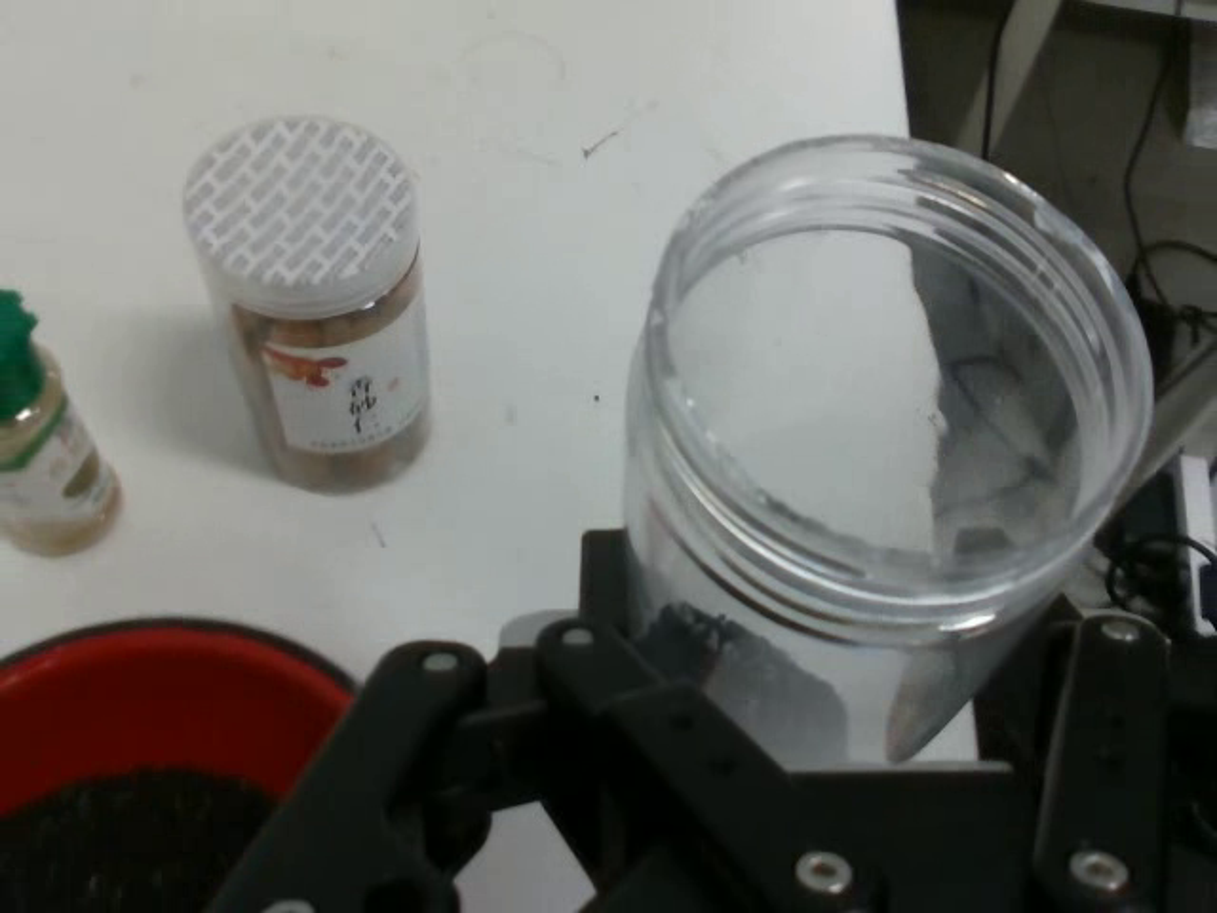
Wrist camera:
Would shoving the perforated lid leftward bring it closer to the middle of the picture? no
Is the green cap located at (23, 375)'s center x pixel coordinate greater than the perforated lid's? no
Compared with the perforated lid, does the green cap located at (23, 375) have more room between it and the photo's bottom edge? no
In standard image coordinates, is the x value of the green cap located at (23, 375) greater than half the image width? no
